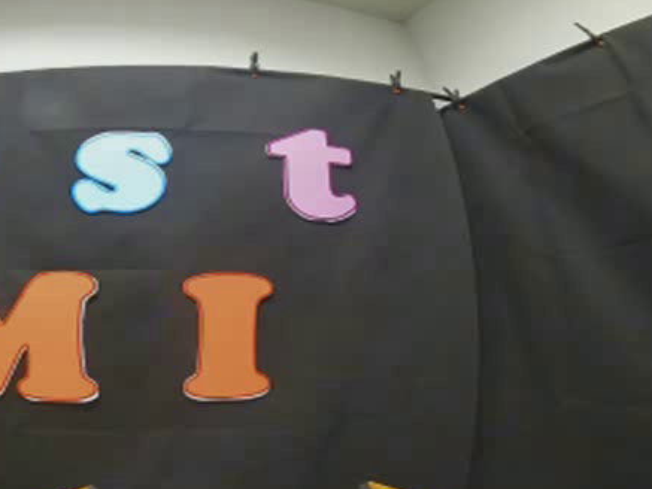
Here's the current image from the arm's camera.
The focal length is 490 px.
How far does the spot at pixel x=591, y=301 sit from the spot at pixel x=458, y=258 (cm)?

Around 34.0 centimetres, point to point.

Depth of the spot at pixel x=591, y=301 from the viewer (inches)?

About 35.5 inches.

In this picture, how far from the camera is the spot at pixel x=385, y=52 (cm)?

Around 212.3 centimetres.

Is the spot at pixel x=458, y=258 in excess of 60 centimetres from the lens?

Yes.

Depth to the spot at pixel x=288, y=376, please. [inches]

Its depth is about 35.3 inches.

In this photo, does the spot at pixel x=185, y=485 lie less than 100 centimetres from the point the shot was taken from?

Yes.

